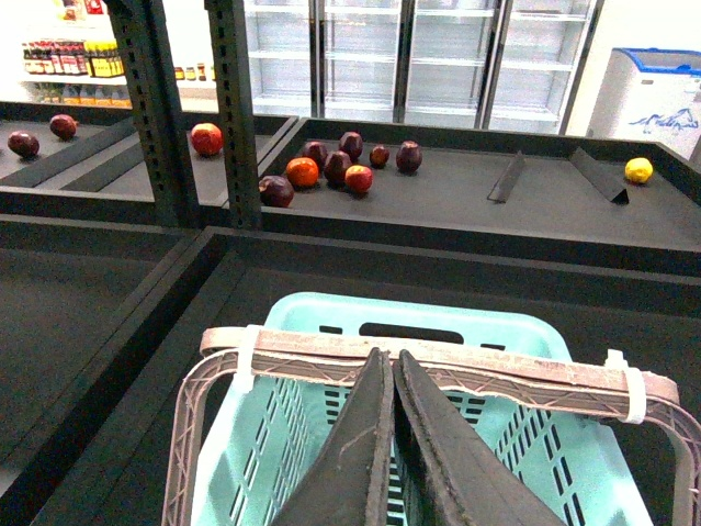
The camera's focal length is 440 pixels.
> Depth check: which is nearer the camera, the spot at pixel (251, 188) or the spot at pixel (529, 424)? Answer in a sentence.
The spot at pixel (529, 424) is the nearer one.
> Estimate how far from the lens the spot at pixel (428, 407) is. Tell me briefly.
Roughly 7.7 cm.
> Report the depth value at the spot at pixel (92, 371). Tell me briefly.
Maybe 54.6 cm.
